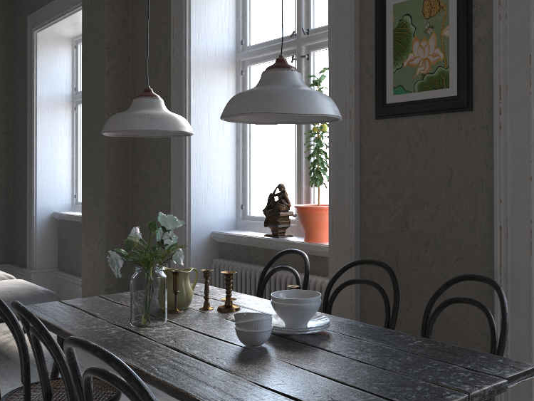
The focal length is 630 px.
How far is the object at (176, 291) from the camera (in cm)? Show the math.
Edges: (175, 269), (175, 313)
True span ≈ 17.7 cm
Span in the image = 313 - 269 = 44 px
Distance from the camera = focal length × true span / span in the image = 630 × 17.7 / 44 = 253.4 cm
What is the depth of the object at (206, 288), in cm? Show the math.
Edges: (208, 268), (206, 310)
True span ≈ 17.4 cm
Span in the image = √((208 - 206)² + (310 - 268)²) = 42 px
Distance from the camera = focal length × true span / span in the image = 630 × 17.4 / 42 = 261.0 cm
